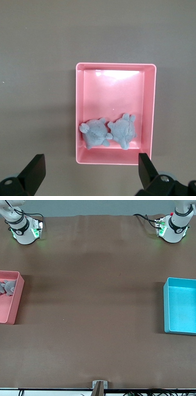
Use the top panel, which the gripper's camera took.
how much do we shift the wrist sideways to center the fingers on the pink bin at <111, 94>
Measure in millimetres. 49mm right
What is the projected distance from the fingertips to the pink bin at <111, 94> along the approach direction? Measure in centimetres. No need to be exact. 42cm
